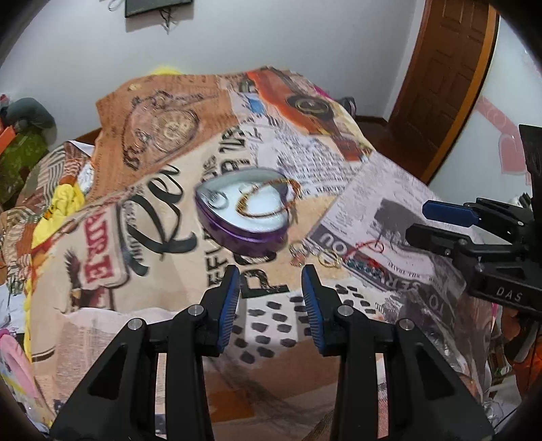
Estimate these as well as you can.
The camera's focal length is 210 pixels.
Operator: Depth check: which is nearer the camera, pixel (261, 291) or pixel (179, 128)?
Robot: Pixel (261, 291)
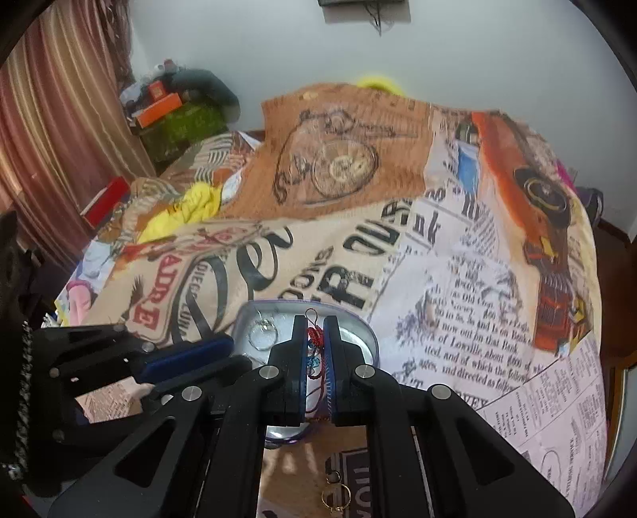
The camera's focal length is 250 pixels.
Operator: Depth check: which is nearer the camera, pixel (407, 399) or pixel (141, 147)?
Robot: Pixel (407, 399)
